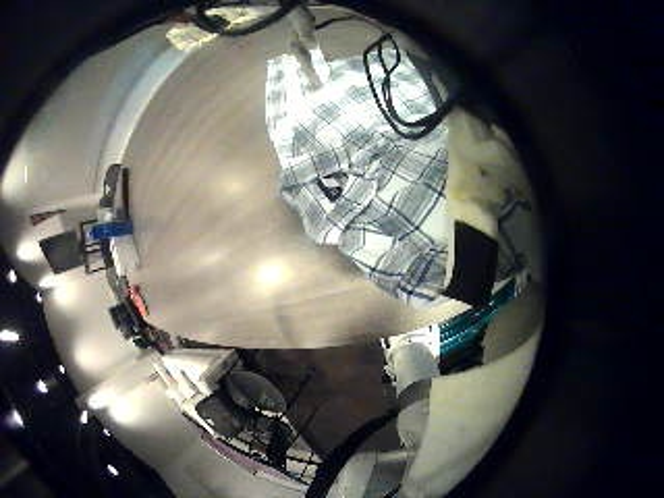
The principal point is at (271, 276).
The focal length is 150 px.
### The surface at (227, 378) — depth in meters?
1.169 m.

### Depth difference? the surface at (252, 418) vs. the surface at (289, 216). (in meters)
0.822 m.

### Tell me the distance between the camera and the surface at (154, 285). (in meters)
0.585 m.

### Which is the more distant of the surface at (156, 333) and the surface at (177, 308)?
The surface at (156, 333).

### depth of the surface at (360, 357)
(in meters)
0.985 m.

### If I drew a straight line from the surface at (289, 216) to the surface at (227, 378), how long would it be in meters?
1.417 m.

